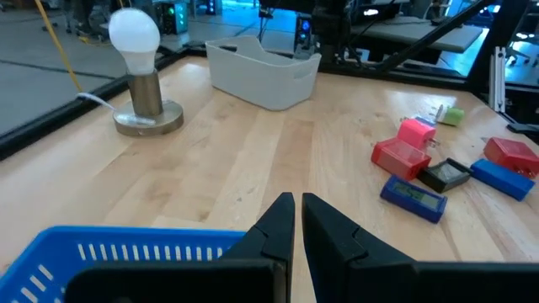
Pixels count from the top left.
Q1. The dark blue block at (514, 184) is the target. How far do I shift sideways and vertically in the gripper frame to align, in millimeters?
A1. The gripper should go 287 millimetres to the right and 93 millimetres down.

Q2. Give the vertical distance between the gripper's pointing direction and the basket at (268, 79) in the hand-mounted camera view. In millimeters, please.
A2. That's 17 millimetres up, gripper frame.

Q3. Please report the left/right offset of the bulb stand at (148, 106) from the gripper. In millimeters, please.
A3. 188 millimetres to the left or so.

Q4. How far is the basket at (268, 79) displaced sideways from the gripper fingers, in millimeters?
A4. It's 17 millimetres to the left.

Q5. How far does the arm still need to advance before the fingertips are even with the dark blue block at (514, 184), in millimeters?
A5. Around 204 millimetres to go.

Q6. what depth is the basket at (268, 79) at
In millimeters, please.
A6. Depth: 456 millimetres.

